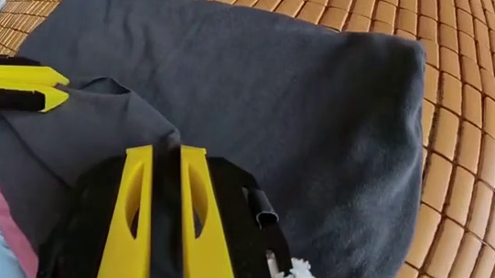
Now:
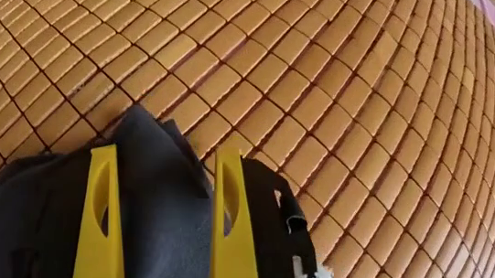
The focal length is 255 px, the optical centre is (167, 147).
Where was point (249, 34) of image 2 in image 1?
out of view
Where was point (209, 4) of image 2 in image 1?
out of view
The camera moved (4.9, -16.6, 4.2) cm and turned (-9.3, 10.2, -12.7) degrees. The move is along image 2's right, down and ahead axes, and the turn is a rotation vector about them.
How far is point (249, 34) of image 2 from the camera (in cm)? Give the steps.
In image 1: out of view, so can't triangulate
Depth ≈ 20.4 cm
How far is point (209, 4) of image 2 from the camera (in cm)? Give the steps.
In image 1: out of view, so can't triangulate
Depth ≈ 21.4 cm
